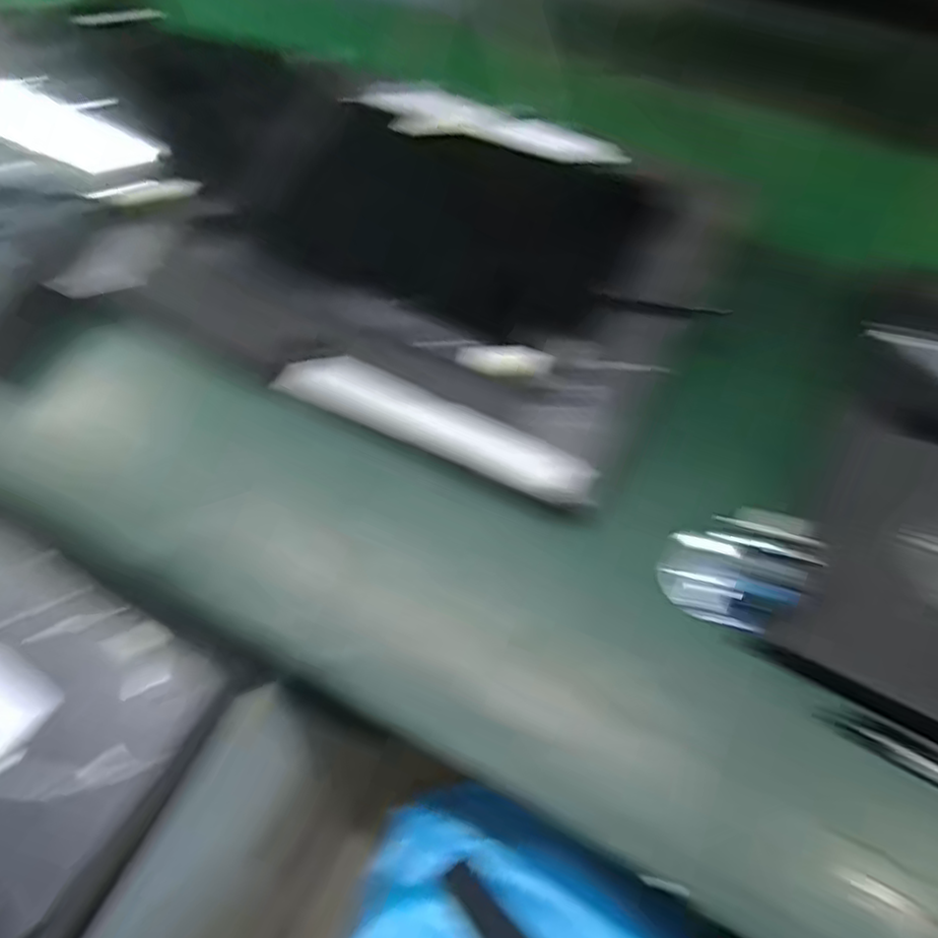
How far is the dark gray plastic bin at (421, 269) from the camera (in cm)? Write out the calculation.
Opposite edges: (191, 214), (648, 406)
Actual span ≈ 32.1 cm
Span in pixels = √((648 - 191)² + (406 - 214)²) = 496 px
Focal length ≈ 690 px
Depth = focal length × actual span / span in pixels = 690 × 32.1 / 496 = 44.7 cm
